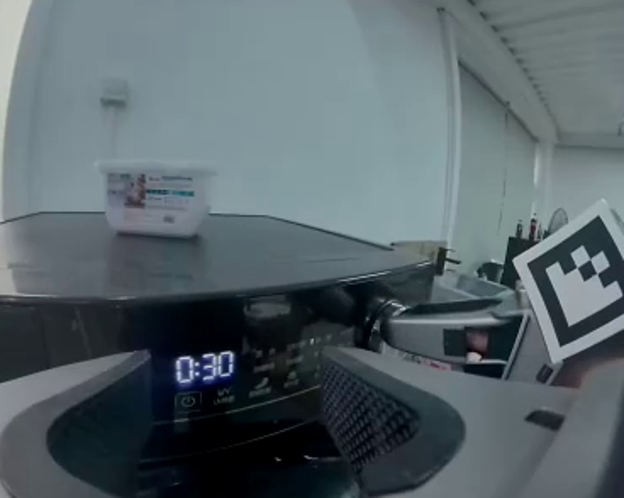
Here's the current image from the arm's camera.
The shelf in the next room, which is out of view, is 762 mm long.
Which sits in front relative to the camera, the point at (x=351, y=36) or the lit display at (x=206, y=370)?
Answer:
the lit display at (x=206, y=370)
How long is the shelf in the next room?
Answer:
The shelf in the next room is 762 mm long.
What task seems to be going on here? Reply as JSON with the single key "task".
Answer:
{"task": "operating a black appliance with a gripper"}
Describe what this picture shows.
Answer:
A gripper is held in front of a black appliance with glowing digits on its front and a labelled white tub on top, in a room with pale walls.
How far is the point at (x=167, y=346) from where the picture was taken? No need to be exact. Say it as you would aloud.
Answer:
one hundred thirty-three millimetres
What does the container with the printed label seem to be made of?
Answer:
It seems to be made of plastic.
